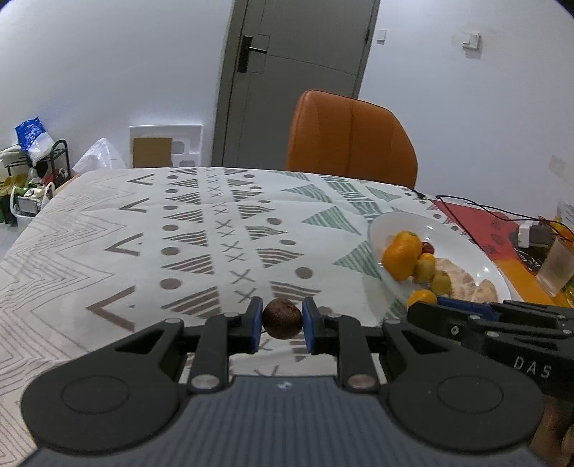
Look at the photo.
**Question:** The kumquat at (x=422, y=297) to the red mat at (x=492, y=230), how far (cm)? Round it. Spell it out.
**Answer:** fifty-four centimetres

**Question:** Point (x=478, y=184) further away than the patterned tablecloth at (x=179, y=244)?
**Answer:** yes

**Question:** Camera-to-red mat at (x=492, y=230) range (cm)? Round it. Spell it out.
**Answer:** fifty-one centimetres

